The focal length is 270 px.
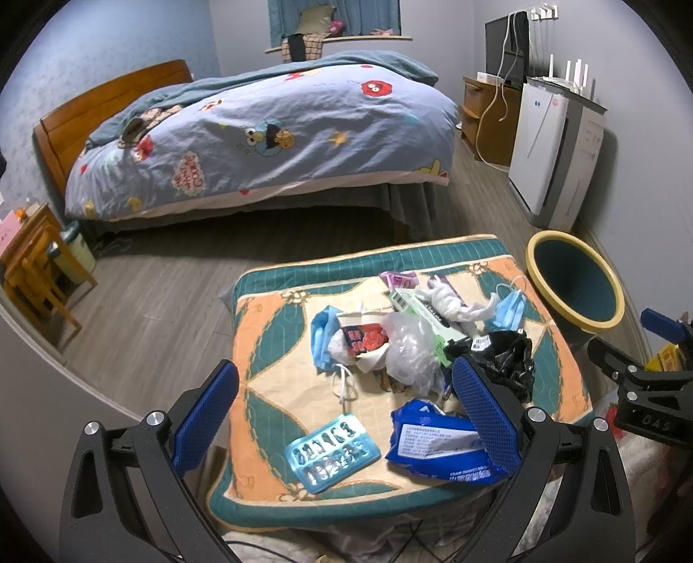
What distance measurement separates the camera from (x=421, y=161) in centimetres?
54.2

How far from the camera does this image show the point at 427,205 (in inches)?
28.40

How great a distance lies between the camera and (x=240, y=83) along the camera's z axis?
29.72 inches

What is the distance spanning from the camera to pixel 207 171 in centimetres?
70.9

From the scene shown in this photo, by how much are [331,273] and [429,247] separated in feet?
0.625

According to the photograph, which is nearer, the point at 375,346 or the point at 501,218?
the point at 375,346

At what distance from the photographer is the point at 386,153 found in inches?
22.02

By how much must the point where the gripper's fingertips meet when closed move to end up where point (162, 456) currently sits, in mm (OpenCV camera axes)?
(-50, 12, -82)

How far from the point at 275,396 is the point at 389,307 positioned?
214mm

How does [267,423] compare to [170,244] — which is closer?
[267,423]

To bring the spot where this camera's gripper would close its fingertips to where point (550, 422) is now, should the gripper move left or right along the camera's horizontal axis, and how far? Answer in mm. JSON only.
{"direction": "right", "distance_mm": 64}

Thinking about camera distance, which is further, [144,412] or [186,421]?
[144,412]

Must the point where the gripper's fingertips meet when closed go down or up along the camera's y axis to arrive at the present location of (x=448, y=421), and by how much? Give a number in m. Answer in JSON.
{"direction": "down", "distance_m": 0.106}

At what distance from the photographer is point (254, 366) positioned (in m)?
0.354

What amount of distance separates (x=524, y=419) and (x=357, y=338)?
0.264m

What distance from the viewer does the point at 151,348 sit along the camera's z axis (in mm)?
645

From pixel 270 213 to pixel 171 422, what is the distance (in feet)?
3.534

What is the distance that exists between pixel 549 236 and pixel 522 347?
39.4 cm

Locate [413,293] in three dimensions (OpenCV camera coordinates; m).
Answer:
(0.096, 0.010, 0.373)

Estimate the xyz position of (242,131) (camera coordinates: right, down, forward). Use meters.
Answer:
(-0.297, -0.442, 0.629)

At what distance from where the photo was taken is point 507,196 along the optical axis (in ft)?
3.473

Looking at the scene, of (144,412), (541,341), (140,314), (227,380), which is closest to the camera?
(227,380)

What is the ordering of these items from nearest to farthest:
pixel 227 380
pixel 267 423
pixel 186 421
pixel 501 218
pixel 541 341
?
pixel 186 421 → pixel 227 380 → pixel 267 423 → pixel 541 341 → pixel 501 218

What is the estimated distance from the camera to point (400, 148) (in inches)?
21.30

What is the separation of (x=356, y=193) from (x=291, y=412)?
1.923 ft

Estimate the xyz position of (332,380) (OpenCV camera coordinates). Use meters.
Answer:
(-0.019, 0.124, 0.336)

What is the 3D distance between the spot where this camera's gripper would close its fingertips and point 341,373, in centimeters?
21.3
